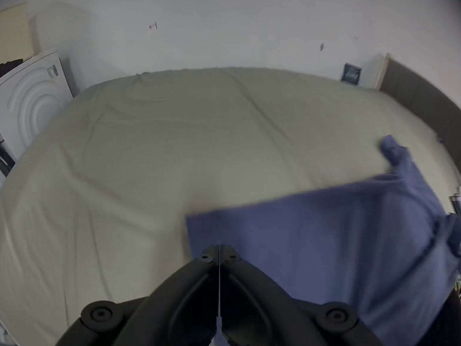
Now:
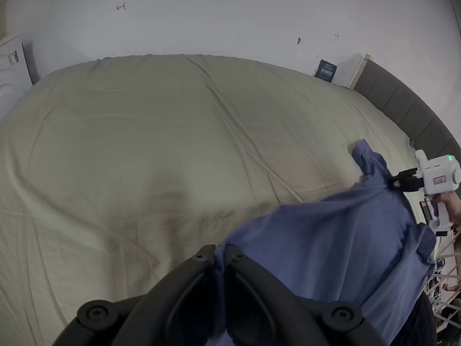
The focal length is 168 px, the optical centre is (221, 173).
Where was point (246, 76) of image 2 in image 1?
[278, 85]
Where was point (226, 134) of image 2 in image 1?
[267, 135]
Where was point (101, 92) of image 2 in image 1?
[146, 102]
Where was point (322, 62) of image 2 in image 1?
[346, 65]
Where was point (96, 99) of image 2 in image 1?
[142, 109]
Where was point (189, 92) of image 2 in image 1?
[228, 101]
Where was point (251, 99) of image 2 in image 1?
[285, 105]
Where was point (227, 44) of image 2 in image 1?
[255, 55]
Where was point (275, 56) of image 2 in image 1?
[301, 64]
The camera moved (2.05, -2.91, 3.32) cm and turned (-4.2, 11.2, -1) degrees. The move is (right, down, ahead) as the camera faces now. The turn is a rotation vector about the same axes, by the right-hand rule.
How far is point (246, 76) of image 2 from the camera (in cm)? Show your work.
Match in image 1: (278, 85)
Lens distortion: too large to triangulate
Depth ≈ 52.0 cm
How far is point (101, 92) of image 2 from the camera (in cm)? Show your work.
Match in image 1: (146, 102)
Lens distortion: too large to triangulate
Depth ≈ 34.1 cm
